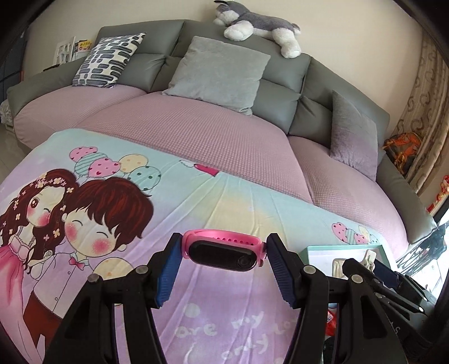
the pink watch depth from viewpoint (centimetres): 10
